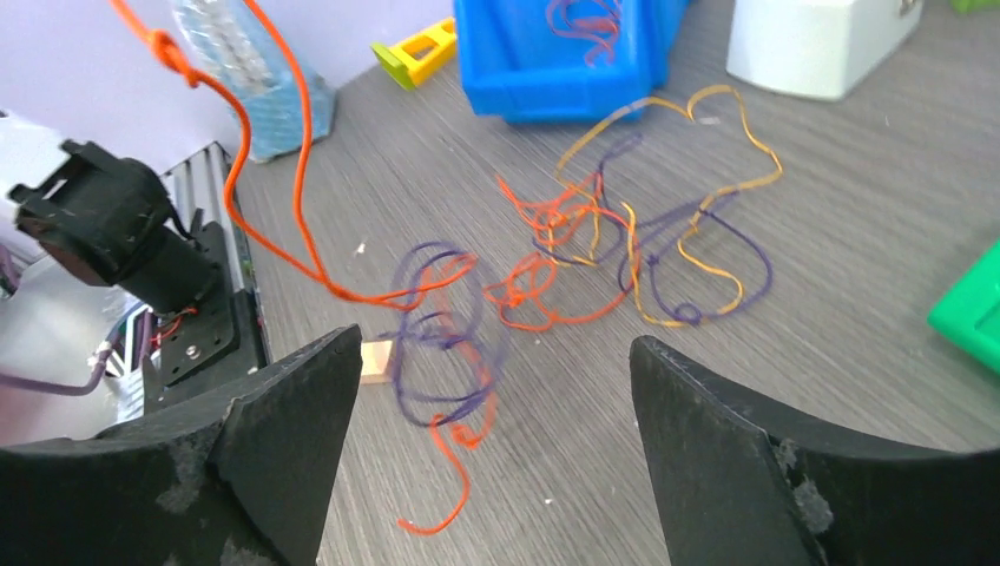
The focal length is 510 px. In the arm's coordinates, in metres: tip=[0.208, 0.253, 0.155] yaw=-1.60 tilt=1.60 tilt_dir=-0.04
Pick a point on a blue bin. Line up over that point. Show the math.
Blue bin: at (530, 79)
Spot straight below the gripper: (592, 498)
Offset right in the image ≈ -0.002 m
Offset up in the image ≈ 0.299 m
Image right, in the arm's axes = (cos(yaw), sin(yaw)) = (cos(-1.60), sin(-1.60)) = (-0.029, -1.000)
Image up, in the arm's axes = (-sin(yaw), cos(yaw)) = (1.000, -0.029)
Move = offset right · image right + offset up · image up = -0.002 · (-0.029, -1.000) + 0.299 · (1.000, -0.029) = (0.299, -0.007) m
Target = tip + move = (0.208, 0.253) + (0.299, -0.007) = (0.507, 0.246) m
Length of the move = √(0.299² + (-0.007)²) = 0.299 m
Already lined up (within 0.02 m)? 0.299 ≥ 0.02, so no
